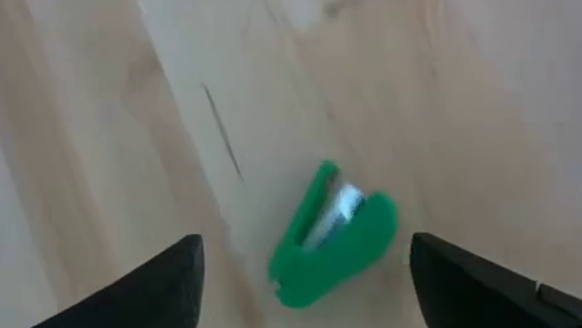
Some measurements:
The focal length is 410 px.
### Based on this photo, what's the distance between pixel <236, 31> and the green staple remover seen at <333, 234>?
7.6 cm.

### If I'm looking through this camera, how far away is pixel <389, 257>?
11.9 cm.

### depth of the green staple remover seen at <333, 234>
11.1 cm.

### Camera-to-pixel <8, 23> range?
17.0 cm.

